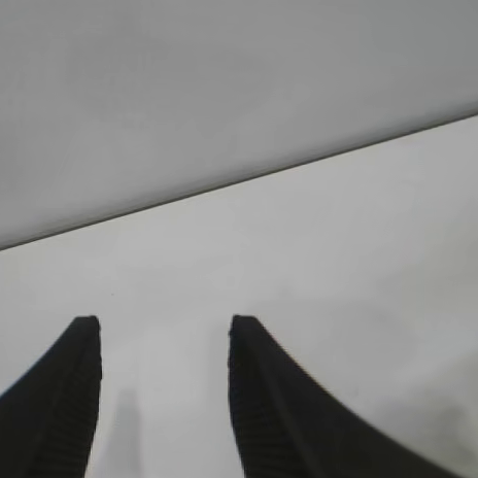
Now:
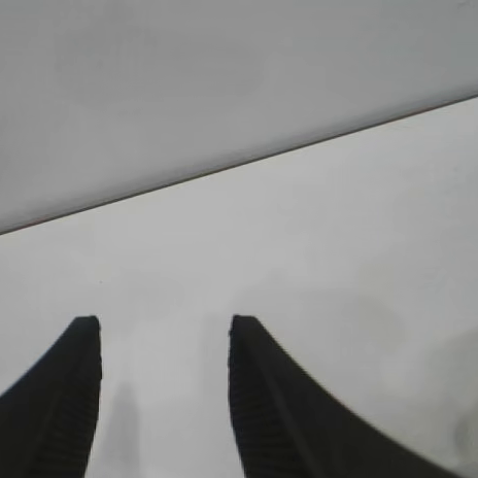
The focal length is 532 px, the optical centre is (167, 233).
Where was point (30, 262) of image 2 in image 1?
[41, 271]
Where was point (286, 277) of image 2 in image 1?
[293, 289]
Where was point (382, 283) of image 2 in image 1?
[391, 297]
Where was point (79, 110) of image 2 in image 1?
[87, 125]
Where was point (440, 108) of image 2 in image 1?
[453, 123]
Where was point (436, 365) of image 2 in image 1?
[445, 380]
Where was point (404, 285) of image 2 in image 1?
[413, 299]
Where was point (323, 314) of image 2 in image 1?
[330, 327]
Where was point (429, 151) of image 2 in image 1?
[441, 166]
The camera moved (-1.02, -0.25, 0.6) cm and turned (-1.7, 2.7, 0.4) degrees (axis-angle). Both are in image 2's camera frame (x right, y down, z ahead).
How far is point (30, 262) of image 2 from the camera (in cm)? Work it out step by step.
Match in image 1: (41, 271)
Lens distortion: small
Without the rotation = (41, 271) rotated by (1.7, -2.7, -0.4) degrees = (15, 257)
Disparity in x = 15 - 30 = -15 px
Pixels from centre = 15 - 167 = -152 px
Depth = (focal length × move right - pixels from centre × move ahead) / disparity = (532 × (-1.02) - (-152) × 0.6) / (-15) = (-542.64 - (-91.2)) / (-15) = -451.44 / (-15) = 30.1 cm
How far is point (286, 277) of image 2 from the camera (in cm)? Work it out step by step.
Match in image 1: (293, 289)
Lens distortion: small
Without the rotation = (293, 289) rotated by (1.7, -2.7, -0.4) degrees = (267, 272)
Disparity in x = 267 - 286 = -19 px
Pixels from centre = 267 - 167 = 100 px
Depth = (focal length × move right - pixels from centre × move ahead) / disparity = (532 × (-1.02) - 100 × 0.6) / (-19) = (-542.64 - 60) / (-19) = -602.64 / (-19) = 31.7 cm
